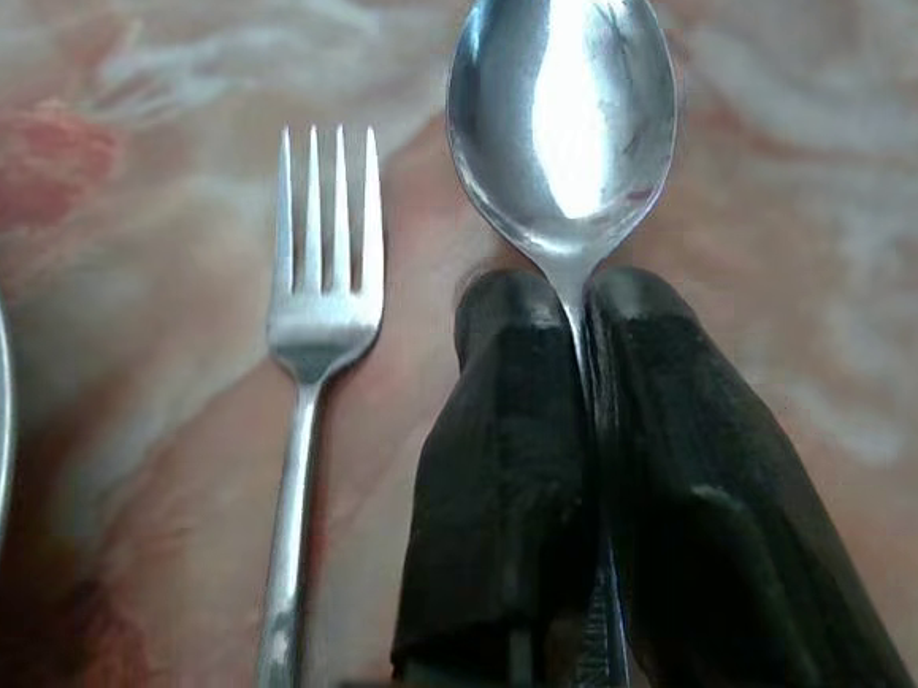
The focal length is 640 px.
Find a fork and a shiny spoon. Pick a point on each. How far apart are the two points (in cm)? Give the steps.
Fork: at (314, 340), depth ≈ 12.1 cm
Shiny spoon: at (563, 78), depth ≈ 11.7 cm
Difference across the image ≈ 6.7 cm
Depth difference = 12.1 - 11.7 = 0.4 cm
Distance = √(difference across the image² + depth difference²) = √(6.7² + 0.4²) = 6.7 cm
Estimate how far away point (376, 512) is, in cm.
10.8
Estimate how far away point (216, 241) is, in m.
0.141
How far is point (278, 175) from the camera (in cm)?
14.9
